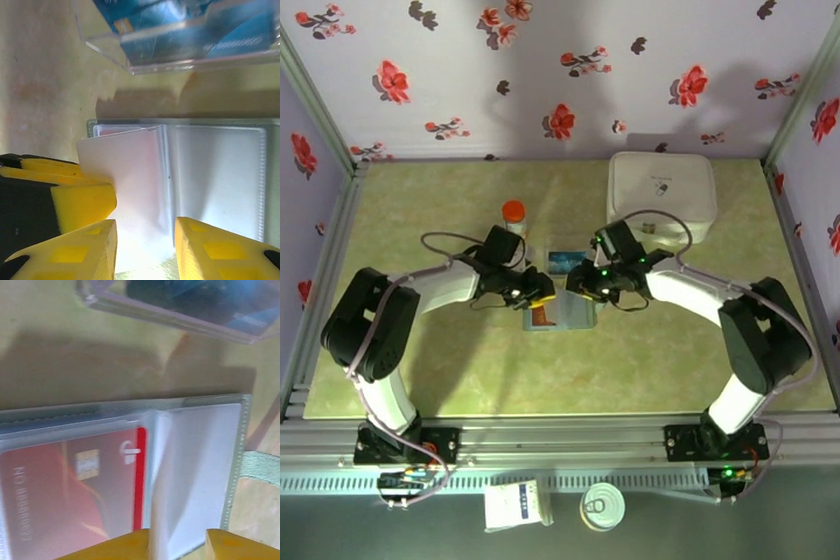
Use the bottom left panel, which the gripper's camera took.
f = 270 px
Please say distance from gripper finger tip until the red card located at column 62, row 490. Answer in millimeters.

I estimate 43 mm.

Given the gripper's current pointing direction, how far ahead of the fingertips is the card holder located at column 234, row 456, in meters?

About 0.075 m, forward only.

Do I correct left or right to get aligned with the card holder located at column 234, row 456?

Looks like right.

